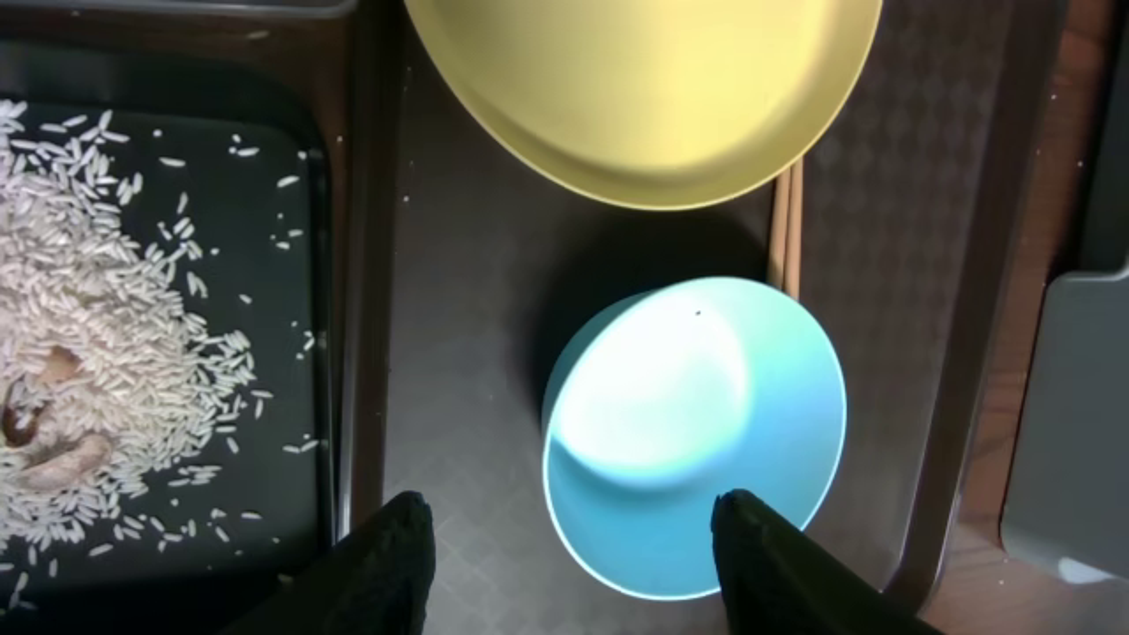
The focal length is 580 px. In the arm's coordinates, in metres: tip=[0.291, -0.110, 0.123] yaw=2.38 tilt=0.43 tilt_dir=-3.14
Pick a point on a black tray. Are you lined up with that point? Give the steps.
Black tray: pixel (119, 591)
Spot straight below the gripper: (457, 354)
Error right in the image ≈ -0.118 m
Error up in the image ≈ -0.078 m
Image right, in the arm's axes = (cos(yaw), sin(yaw)) = (cos(2.38), sin(2.38)) = (-0.724, 0.690)
Image up, in the arm's axes = (-sin(yaw), cos(yaw)) = (-0.690, -0.724)
Move = error right * image right + error up * image up = -0.118 * (-0.724, 0.690) + (-0.078) * (-0.690, -0.724) = (0.139, -0.025) m
Goal = tip + move = (0.291, -0.110) + (0.139, -0.025) = (0.430, -0.135) m
Length of the move = sqrt(0.139^2 + (-0.025)^2) = 0.141 m
Lined up (within 0.02 m)? 0.141 >= 0.02, so no
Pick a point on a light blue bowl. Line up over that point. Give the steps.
Light blue bowl: pixel (695, 397)
Spot straight below the gripper: (457, 354)
Error right in the image ≈ 0.102 m
Error up in the image ≈ -0.026 m
Image right, in the arm's axes = (cos(yaw), sin(yaw)) = (cos(2.38), sin(2.38)) = (-0.724, 0.690)
Image up, in the arm's axes = (-sin(yaw), cos(yaw)) = (-0.690, -0.724)
Move = error right * image right + error up * image up = 0.102 * (-0.724, 0.690) + (-0.026) * (-0.690, -0.724) = (-0.056, 0.089) m
Goal = tip + move = (0.291, -0.110) + (-0.056, 0.089) = (0.235, -0.021) m
Length of the move = sqrt((-0.056)^2 + 0.089^2) = 0.105 m
Lined up before the move (within 0.02 m)? 0.105 >= 0.02, so no
